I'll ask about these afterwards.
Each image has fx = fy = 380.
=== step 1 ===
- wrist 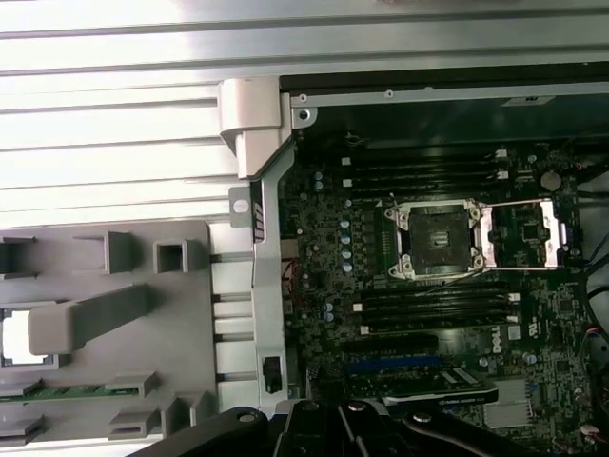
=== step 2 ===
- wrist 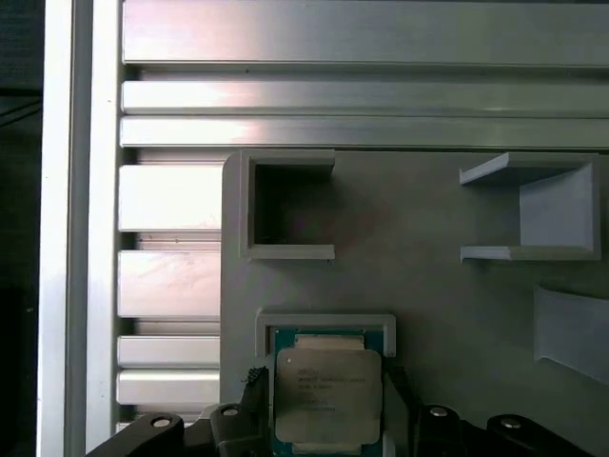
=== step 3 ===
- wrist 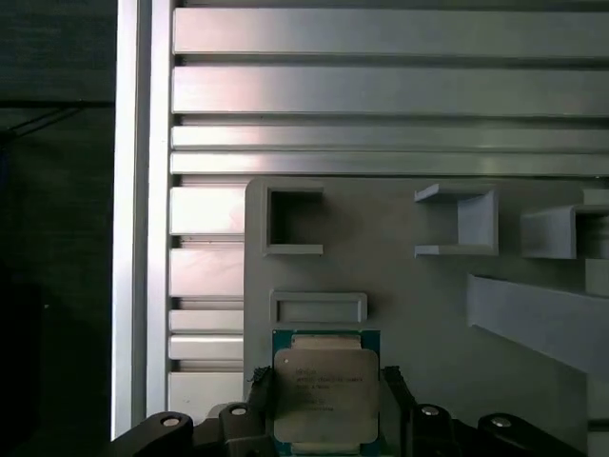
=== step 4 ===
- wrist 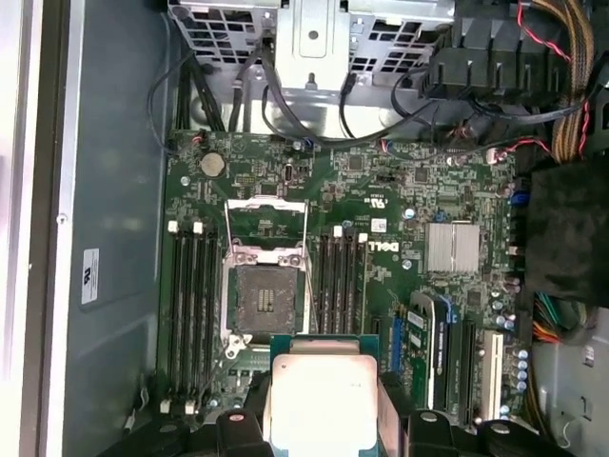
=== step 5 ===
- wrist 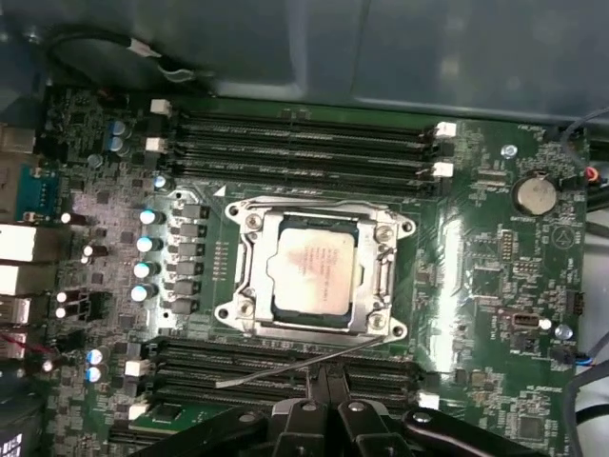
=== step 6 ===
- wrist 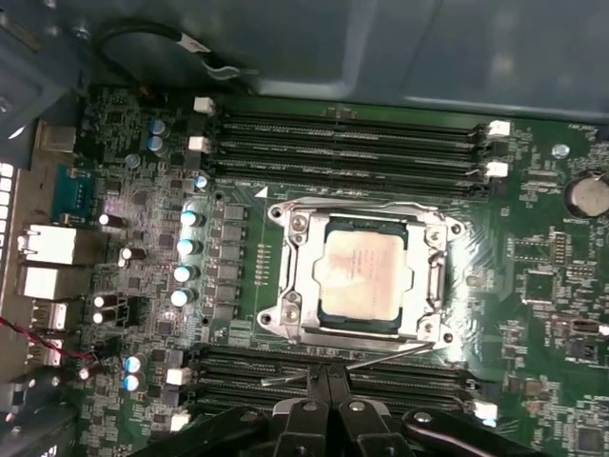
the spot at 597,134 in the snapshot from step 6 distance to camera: 19.8 cm
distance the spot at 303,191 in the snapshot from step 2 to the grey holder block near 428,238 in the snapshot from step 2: 6.0 cm
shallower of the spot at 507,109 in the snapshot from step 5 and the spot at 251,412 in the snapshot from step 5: the spot at 251,412 in the snapshot from step 5
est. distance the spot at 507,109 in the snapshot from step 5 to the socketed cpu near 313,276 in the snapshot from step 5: 13.4 cm
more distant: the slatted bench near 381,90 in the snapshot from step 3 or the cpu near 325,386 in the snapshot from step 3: the slatted bench
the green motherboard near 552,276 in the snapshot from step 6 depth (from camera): 19.4 cm
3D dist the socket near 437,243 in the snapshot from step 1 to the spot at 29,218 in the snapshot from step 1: 40.5 cm
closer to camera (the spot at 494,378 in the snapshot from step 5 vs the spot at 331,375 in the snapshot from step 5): the spot at 331,375 in the snapshot from step 5
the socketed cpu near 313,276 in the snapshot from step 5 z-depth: 19.6 cm
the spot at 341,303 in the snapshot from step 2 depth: 16.8 cm
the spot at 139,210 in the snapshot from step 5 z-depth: 20.9 cm
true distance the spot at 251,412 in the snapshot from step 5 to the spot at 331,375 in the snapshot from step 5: 4.6 cm
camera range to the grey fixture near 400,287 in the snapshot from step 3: 23.8 cm
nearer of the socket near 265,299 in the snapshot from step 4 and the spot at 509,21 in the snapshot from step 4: the spot at 509,21 in the snapshot from step 4
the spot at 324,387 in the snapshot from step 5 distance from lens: 13.3 cm
